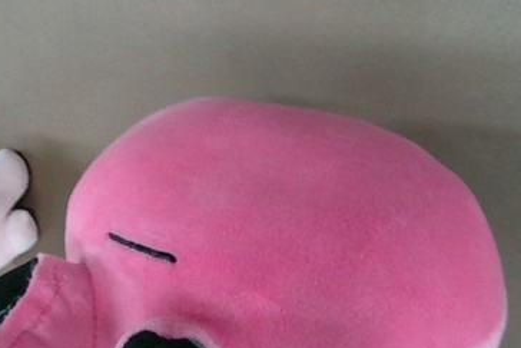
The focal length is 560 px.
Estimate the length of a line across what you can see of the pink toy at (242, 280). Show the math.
True size ≈ 18.6 cm
Endpoints: (36, 259), (506, 307)
Apparent size = √((506 - 36)² + (307 - 259)²) = 472 px
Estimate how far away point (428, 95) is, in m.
0.32
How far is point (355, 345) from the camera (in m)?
0.19
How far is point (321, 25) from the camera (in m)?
0.34
